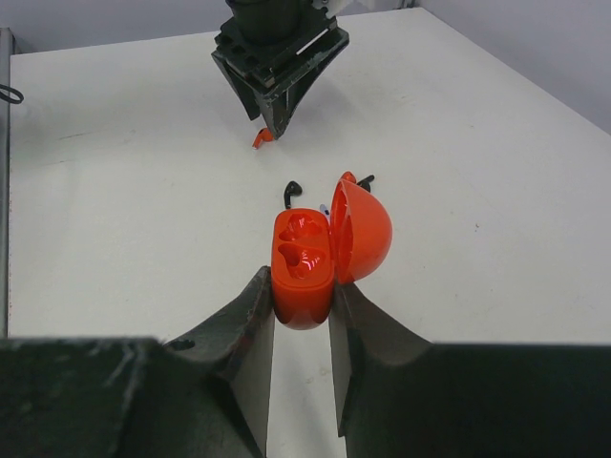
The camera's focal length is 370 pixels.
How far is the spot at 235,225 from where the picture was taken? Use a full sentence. The spot at 235,225 is at a depth of 348 mm.
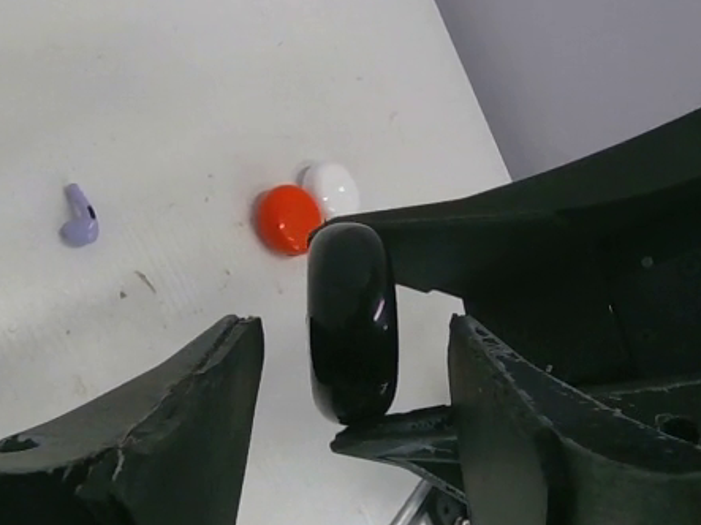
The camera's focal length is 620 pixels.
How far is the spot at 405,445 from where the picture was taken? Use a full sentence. The spot at 405,445 is at a depth of 145 mm.
